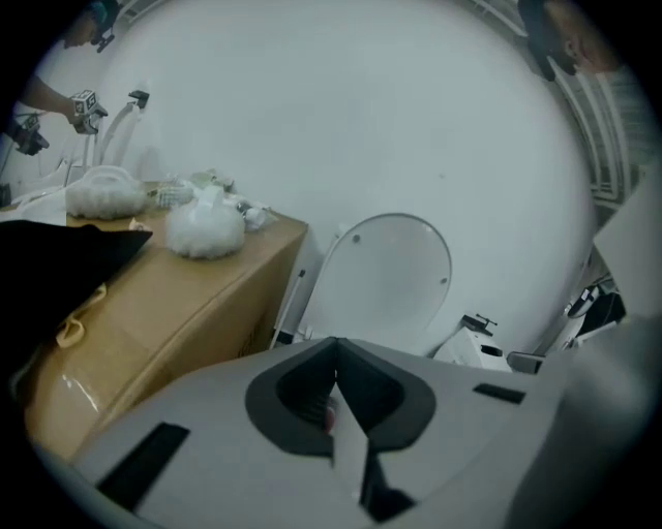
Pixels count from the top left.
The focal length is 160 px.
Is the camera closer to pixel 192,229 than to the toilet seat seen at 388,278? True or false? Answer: True.
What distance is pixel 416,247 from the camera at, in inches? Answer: It's 13.9 in away.
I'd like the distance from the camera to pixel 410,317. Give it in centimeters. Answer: 41.0 cm from the camera.
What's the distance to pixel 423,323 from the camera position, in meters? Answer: Pixel 423,323 sits about 0.415 m away.
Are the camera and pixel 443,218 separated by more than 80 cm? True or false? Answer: False.
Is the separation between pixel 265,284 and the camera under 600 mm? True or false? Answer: True.
